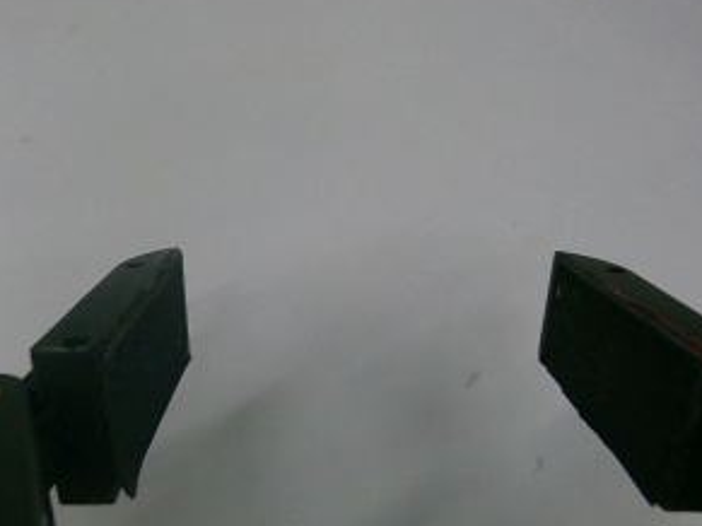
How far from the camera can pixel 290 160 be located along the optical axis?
16.7cm

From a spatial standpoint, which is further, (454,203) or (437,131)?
(437,131)

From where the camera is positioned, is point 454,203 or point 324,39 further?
point 324,39

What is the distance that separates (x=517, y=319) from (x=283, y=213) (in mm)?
71

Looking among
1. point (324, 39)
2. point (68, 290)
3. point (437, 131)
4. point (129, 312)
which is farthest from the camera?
point (324, 39)

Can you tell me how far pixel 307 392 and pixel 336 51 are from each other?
0.477ft

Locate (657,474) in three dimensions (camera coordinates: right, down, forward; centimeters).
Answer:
(4.2, 2.9, 7.6)

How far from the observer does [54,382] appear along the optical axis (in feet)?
0.209

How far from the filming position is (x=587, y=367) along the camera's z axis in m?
0.090

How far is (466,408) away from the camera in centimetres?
12.2

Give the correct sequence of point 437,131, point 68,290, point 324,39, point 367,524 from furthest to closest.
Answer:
point 324,39 > point 437,131 > point 68,290 > point 367,524

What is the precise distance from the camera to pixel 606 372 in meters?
0.086

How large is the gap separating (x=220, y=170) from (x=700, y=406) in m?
0.134

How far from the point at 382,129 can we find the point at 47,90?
11.9 centimetres

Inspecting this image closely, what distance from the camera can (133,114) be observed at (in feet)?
0.569

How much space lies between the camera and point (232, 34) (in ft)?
0.689

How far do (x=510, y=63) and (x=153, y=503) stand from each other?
0.201 m

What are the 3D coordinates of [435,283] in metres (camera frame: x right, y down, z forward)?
(0.022, 0.005, 0.143)

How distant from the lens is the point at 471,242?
6.06 inches

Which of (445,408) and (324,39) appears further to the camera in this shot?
(324,39)

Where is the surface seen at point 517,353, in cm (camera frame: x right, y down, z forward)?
(4.1, 2.2, 13.3)

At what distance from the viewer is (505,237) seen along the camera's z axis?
6.16 inches
